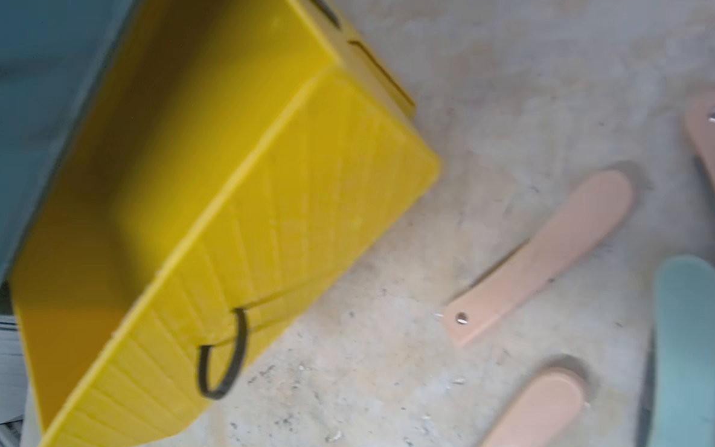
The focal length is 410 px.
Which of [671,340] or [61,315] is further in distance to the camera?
[61,315]

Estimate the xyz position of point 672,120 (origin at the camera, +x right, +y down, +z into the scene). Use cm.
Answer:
(13.0, -3.8, 17.8)

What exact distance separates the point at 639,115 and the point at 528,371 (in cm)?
11.5

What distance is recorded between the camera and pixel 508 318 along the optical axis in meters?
0.20

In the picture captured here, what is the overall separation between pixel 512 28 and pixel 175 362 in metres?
0.21

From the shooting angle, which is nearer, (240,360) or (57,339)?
(240,360)

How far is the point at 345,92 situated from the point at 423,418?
17.6cm

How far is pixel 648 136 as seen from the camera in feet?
0.60

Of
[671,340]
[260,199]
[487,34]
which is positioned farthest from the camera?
[487,34]

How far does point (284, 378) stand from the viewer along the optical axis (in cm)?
26.7

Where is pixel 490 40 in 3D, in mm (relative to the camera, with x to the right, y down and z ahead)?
(69, -87, 229)

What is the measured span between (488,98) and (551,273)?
92 millimetres

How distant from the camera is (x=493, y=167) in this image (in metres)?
0.21

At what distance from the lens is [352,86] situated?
0.10 metres

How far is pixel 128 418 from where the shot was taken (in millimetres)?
153

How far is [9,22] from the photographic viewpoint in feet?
0.39

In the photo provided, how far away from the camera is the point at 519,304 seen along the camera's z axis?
191mm

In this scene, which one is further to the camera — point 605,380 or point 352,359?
point 352,359

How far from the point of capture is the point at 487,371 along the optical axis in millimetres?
198

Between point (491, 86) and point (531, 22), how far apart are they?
0.104ft

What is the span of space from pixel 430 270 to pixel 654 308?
0.10 meters

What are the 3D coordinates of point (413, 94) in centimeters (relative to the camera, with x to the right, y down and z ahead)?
(3.2, -6.7, 24.9)

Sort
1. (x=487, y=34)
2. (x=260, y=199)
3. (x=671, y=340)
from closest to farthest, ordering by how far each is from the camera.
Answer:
1. (x=260, y=199)
2. (x=671, y=340)
3. (x=487, y=34)
